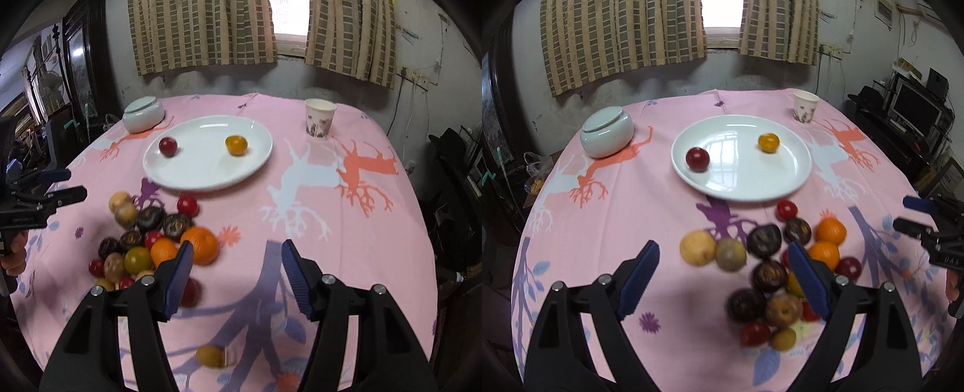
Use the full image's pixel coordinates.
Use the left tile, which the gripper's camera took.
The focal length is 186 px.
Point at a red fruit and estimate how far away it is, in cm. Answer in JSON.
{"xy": [167, 146], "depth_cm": 34.7}
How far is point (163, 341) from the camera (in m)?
0.151
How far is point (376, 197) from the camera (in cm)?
24.8
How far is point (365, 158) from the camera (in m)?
0.320
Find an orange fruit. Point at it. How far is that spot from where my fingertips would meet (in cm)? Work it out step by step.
Where the fingertips would meet: at (240, 248), depth ~ 12.9 cm
Orange fruit: at (236, 144), depth ~ 33.2 cm
Ahead = object depth - fingertip depth = 33.2 - 12.9 = 20.3 cm
Right of the fingertips ~ -0.5 cm
Down from the fingertips ~ -13.2 cm
Total distance = sqrt(ahead**2 + right**2 + down**2) = sqrt(20.3**2 + (-0.5)**2 + (-13.2)**2) = 24.2 cm
